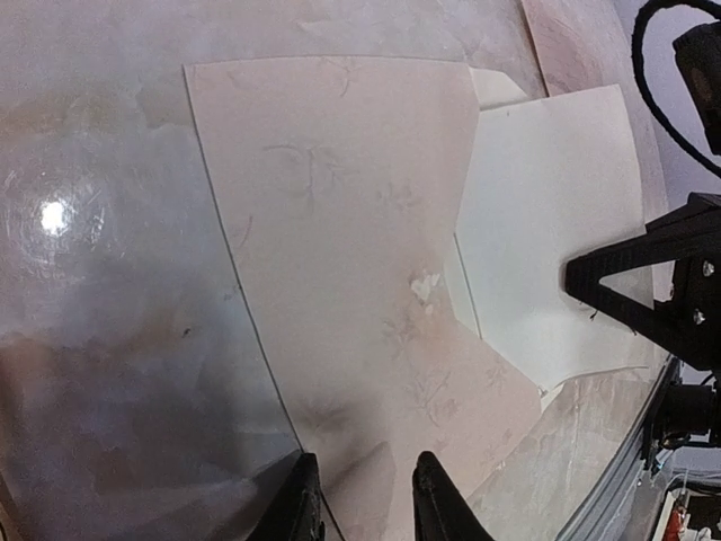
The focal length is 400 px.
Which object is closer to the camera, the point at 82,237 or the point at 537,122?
the point at 82,237

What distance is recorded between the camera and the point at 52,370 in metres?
0.062

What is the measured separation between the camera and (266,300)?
3.63 inches

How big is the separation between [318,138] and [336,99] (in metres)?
0.014

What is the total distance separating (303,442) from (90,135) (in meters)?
0.089

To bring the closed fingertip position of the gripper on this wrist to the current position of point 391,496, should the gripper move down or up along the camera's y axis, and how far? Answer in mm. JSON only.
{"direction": "down", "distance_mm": 20}

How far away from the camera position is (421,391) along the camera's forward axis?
0.397 ft

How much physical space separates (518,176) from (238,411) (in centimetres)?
13.5

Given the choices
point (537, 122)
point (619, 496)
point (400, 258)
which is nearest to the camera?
point (400, 258)

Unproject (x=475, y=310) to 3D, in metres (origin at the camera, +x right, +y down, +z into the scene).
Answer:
(0.041, 0.014, 0.139)

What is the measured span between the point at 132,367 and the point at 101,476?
2.6 cm

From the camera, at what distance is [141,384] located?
7.3 centimetres

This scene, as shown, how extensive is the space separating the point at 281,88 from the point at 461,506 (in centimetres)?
10.7

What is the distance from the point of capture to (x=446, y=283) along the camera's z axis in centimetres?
12.9

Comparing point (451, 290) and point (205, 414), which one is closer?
point (205, 414)

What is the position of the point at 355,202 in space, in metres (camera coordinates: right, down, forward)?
(-0.002, -0.019, 0.109)

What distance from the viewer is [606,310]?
14.8cm

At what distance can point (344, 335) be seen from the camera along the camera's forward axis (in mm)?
105

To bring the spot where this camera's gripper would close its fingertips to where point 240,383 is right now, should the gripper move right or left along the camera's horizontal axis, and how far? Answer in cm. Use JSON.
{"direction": "left", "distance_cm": 2.9}

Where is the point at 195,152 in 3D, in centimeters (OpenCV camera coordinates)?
(-3.8, -2.7, 8.3)

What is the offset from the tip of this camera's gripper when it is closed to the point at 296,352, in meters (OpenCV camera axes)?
(-0.017, -0.031, 0.002)

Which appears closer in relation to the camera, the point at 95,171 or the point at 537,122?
the point at 95,171

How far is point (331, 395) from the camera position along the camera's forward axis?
0.333ft

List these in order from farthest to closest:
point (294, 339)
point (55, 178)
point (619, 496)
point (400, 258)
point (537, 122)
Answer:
point (619, 496) > point (537, 122) > point (400, 258) > point (294, 339) > point (55, 178)

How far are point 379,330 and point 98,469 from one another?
8.1 centimetres

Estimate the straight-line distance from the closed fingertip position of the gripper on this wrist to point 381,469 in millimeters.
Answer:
19

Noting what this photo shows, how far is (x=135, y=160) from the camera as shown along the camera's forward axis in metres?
0.074
